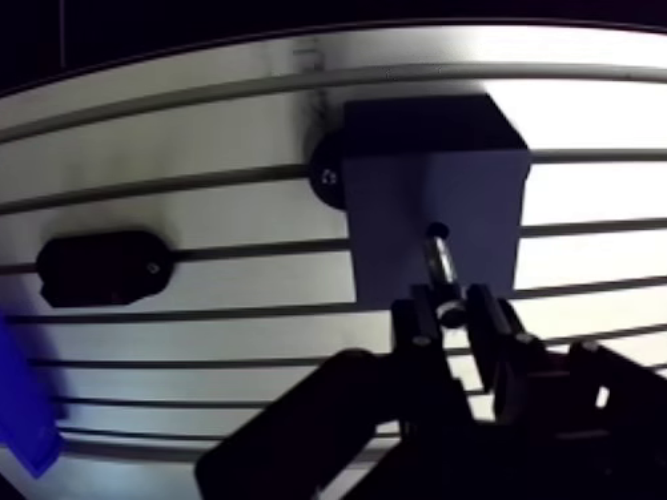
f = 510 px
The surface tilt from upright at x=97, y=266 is 60 deg.
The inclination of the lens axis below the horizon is 54 deg.
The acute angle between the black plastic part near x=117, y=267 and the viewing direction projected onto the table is 82 deg.
